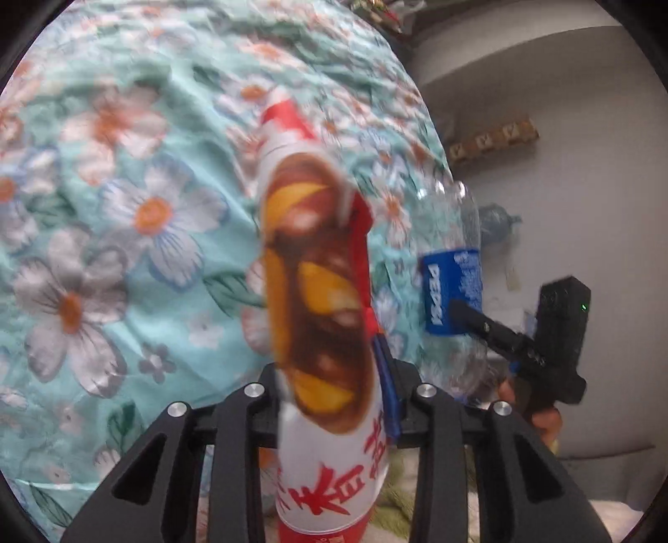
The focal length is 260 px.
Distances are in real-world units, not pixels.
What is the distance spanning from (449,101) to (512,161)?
0.592 meters

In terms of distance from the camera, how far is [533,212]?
4.300ft

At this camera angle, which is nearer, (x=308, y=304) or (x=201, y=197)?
(x=308, y=304)

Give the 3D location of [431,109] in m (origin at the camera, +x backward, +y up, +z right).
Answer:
(-1.294, 1.097, 0.620)

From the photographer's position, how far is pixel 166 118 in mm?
103

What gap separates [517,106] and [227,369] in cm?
202.8

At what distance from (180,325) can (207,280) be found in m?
0.026

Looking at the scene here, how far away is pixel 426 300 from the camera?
24.6cm

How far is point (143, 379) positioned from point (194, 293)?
50 millimetres

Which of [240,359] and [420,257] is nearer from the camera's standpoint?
[240,359]

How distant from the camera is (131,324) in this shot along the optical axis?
3.52 inches

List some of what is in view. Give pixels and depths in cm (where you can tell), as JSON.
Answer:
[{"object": "grey wall", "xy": [564, 105]}, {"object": "bottle", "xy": [453, 288], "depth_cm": 22.5}, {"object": "floral quilt", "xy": [125, 209], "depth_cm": 9.0}]

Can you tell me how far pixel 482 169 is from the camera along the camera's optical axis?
1493 millimetres

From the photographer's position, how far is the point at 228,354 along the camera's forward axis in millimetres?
119

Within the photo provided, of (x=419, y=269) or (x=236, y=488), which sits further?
(x=419, y=269)

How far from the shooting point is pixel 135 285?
0.304 feet

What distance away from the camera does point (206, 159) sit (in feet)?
0.396

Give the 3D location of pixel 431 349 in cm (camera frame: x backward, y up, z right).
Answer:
(-25.1, -7.2, 10.3)
